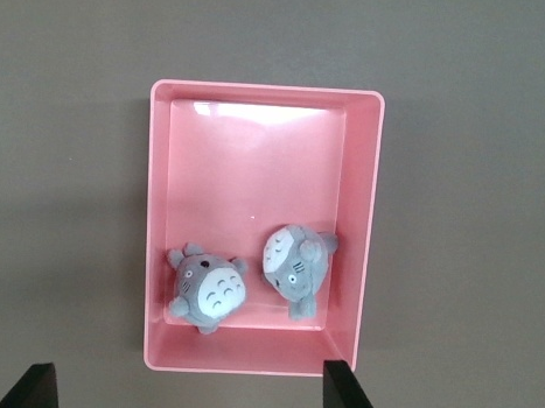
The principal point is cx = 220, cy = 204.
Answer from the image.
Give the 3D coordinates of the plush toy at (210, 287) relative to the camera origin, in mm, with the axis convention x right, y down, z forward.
(-11, 97, 528)
